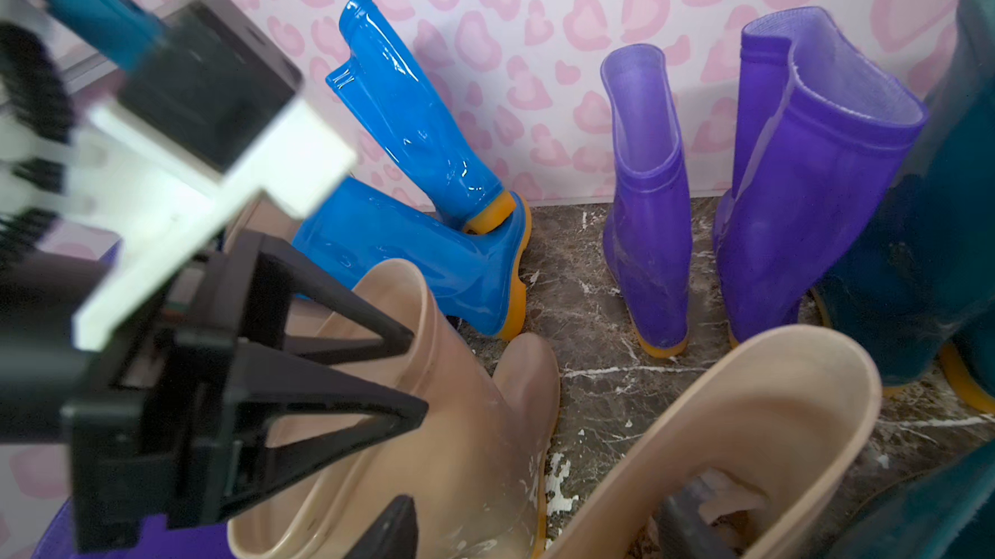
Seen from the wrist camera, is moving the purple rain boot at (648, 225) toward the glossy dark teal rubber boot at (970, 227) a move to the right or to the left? right
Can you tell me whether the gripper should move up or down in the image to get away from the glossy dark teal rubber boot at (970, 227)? down
